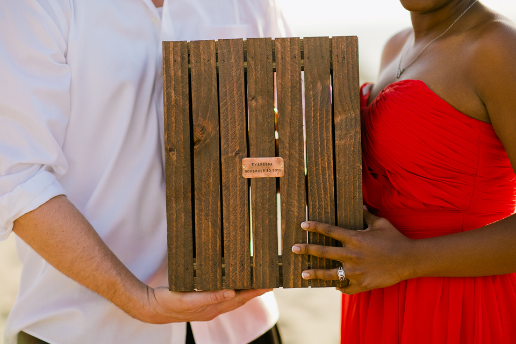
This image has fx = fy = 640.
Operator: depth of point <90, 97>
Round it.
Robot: Its depth is about 101 cm.
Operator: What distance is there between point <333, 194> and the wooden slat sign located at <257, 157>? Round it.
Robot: It comes to 12 cm.
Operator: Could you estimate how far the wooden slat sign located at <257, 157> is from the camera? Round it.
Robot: I'd say 94 cm.
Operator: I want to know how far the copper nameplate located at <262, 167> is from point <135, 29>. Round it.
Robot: About 32 cm, straight-line.
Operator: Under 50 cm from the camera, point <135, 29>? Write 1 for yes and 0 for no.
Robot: 0
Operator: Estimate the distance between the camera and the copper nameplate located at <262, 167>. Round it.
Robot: Roughly 94 cm from the viewpoint.
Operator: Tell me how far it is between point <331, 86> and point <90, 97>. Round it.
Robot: Estimated: 38 cm.
